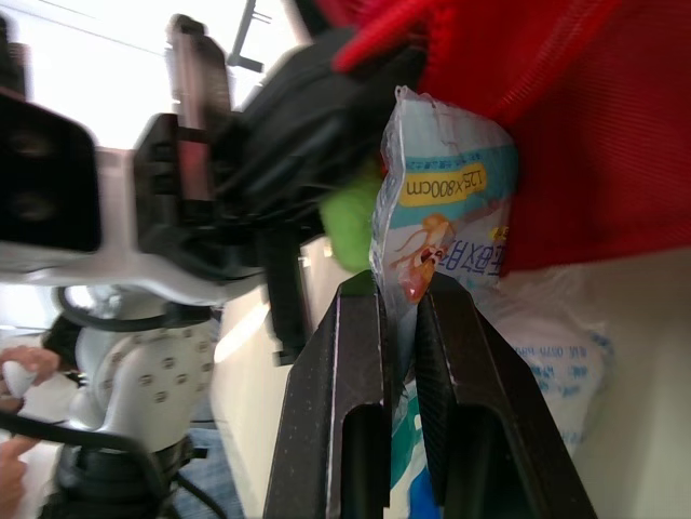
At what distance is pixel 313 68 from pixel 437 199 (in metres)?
0.045

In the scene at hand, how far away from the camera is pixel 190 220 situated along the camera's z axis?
0.390 feet

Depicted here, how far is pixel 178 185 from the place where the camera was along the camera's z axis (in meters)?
0.118

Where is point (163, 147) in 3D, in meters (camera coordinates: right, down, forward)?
(-0.053, -0.032, 0.120)

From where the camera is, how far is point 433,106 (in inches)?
2.79

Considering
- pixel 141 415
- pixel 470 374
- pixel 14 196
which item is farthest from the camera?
pixel 141 415

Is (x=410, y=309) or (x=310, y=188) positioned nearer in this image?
(x=410, y=309)

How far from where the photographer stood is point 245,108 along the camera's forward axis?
11.4cm

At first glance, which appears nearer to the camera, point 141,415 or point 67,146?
point 67,146

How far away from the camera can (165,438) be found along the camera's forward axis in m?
0.223

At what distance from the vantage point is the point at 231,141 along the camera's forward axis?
0.119 meters

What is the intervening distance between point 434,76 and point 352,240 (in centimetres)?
4.9

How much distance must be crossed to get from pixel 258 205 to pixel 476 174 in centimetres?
6.1

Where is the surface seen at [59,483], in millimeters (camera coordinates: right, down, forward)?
(-146, 114, 210)

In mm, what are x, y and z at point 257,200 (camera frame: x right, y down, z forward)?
(-25, -16, 115)

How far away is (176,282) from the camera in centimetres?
14.4

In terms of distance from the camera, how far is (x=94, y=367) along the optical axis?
20.2 cm

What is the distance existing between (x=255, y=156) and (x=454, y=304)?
66 millimetres

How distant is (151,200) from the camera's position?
12.2 centimetres

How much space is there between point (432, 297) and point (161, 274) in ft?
0.339

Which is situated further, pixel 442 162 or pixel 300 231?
pixel 300 231

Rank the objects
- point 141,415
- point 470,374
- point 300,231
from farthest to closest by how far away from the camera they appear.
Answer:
point 141,415 → point 300,231 → point 470,374
